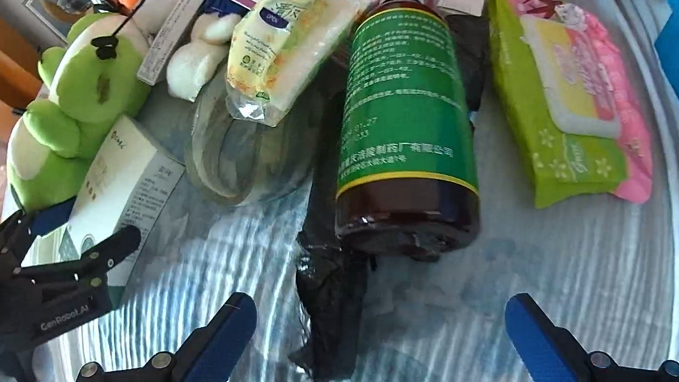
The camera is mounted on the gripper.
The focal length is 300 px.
**Question:** Could a parallel gripper set to 0.02 meters close around the green label near (404, 114)? Format: JSON
**Answer:** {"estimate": false}

**Question:** What is the depth value of the green label near (404, 114), in metres? Format: JSON
**Answer:** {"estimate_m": 0.095}

